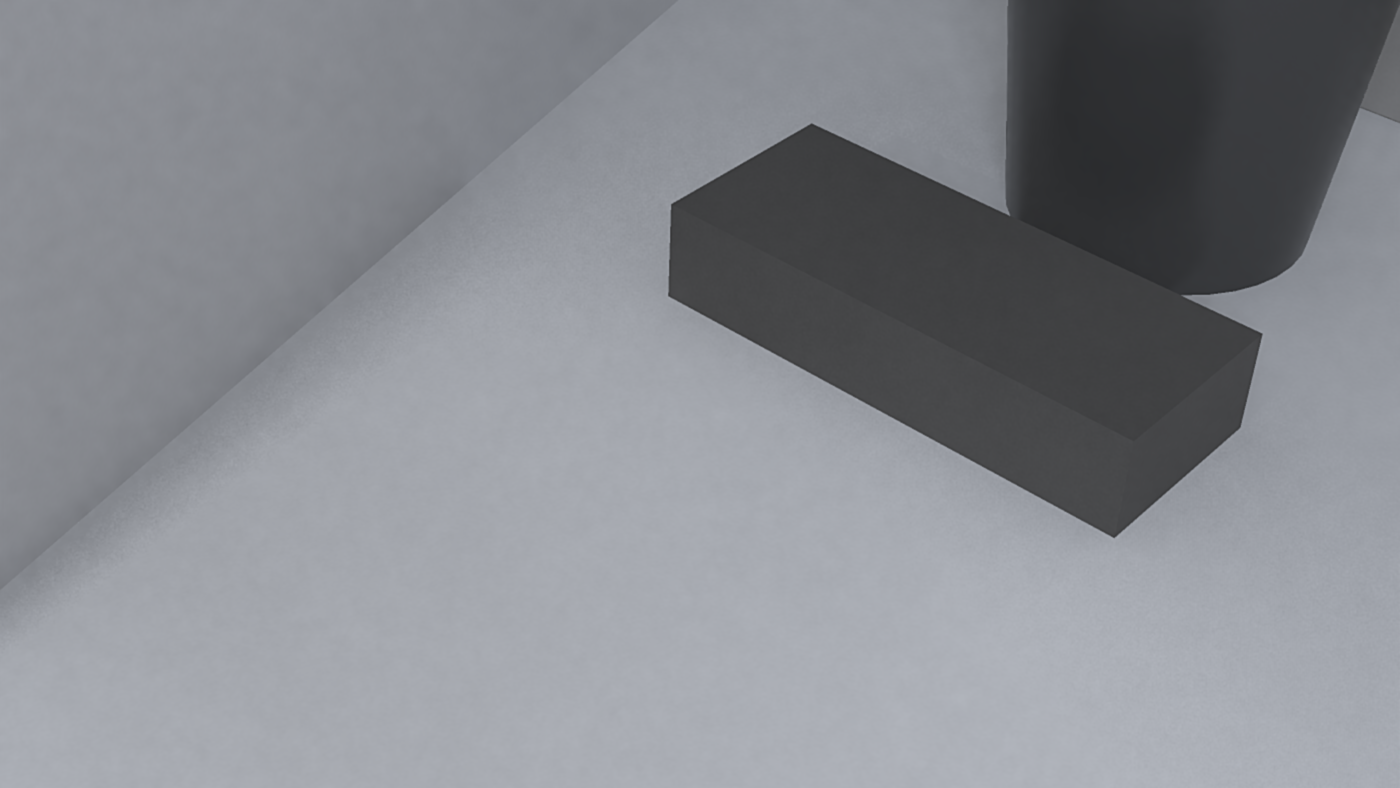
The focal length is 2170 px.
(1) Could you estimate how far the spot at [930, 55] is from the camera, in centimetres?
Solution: 45.7 centimetres
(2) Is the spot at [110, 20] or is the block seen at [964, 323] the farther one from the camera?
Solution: the block seen at [964, 323]
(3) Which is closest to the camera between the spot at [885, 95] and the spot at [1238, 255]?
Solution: the spot at [1238, 255]
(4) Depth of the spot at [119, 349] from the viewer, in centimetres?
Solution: 32.7 centimetres
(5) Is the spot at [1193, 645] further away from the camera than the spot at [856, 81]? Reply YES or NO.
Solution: NO
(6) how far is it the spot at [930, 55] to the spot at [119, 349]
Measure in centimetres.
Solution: 19.9 centimetres
